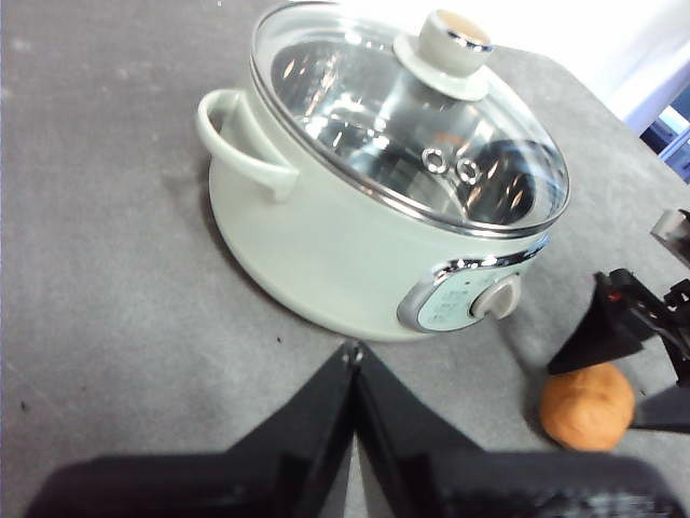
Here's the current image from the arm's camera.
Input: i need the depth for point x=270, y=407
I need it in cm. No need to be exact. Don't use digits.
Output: thirty-one centimetres
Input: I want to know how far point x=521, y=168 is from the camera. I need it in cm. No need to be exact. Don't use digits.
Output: thirty-eight centimetres
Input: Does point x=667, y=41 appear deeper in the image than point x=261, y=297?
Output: yes
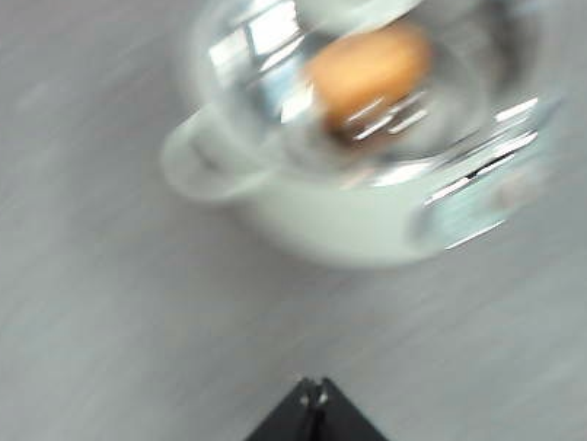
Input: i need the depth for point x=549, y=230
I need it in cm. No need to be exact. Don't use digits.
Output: fifty centimetres
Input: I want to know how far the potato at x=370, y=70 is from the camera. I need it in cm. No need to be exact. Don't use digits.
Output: forty-six centimetres
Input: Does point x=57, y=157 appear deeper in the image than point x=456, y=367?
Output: yes
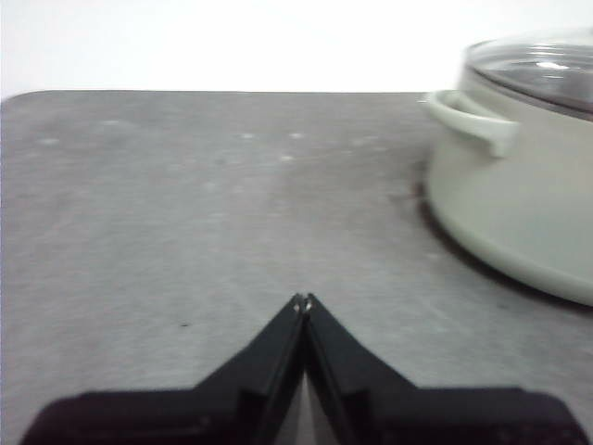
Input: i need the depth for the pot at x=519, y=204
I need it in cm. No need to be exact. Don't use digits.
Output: twenty-eight centimetres
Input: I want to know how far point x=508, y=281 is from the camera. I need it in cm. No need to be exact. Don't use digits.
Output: thirty-three centimetres
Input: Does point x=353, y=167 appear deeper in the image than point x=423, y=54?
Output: no
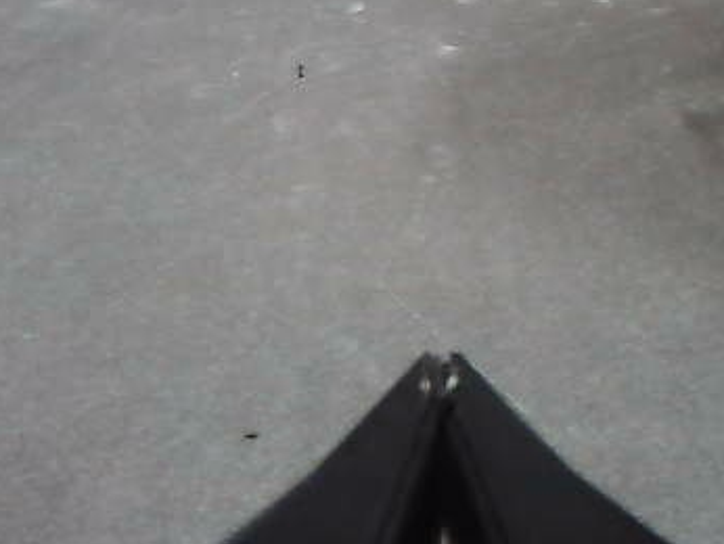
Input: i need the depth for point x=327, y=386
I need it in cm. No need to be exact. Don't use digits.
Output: thirty-one centimetres
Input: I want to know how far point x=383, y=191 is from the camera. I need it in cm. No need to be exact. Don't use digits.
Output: thirty-nine centimetres
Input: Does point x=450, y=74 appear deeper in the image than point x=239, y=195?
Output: yes
